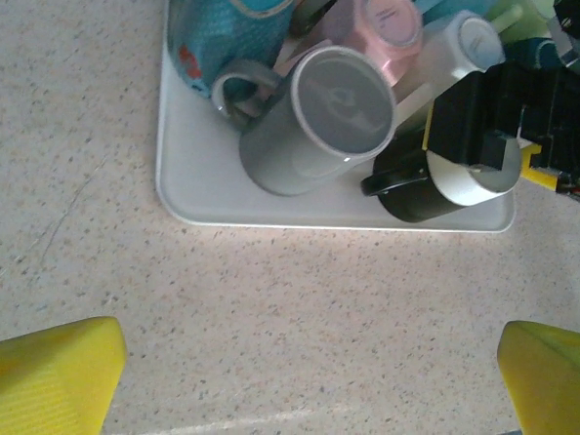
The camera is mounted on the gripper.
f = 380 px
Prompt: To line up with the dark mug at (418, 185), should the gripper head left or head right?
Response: right

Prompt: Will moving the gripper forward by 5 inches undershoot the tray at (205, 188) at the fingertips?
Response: yes

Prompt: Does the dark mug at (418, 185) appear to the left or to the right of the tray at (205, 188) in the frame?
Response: right

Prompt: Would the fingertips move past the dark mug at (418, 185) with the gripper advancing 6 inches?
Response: no

